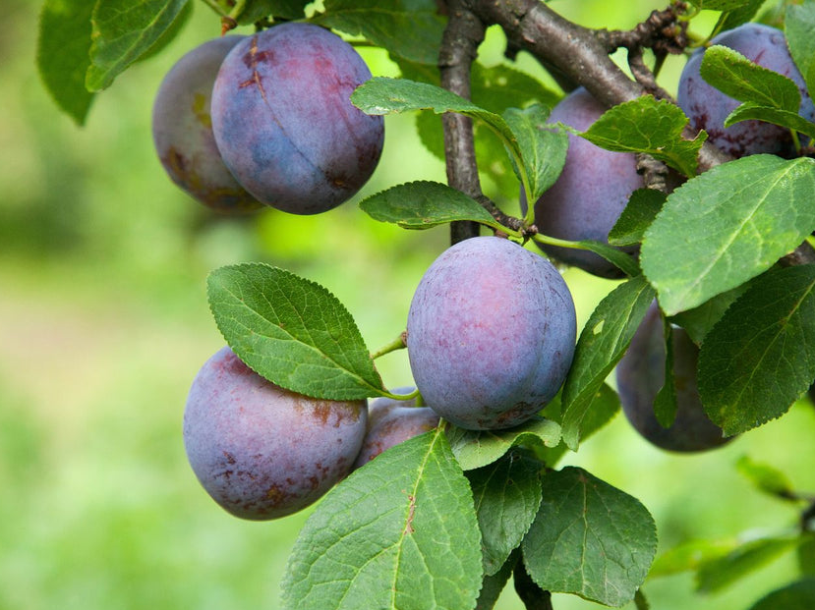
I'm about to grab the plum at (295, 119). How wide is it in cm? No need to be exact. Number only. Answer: 4
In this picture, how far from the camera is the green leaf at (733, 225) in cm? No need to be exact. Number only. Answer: 32
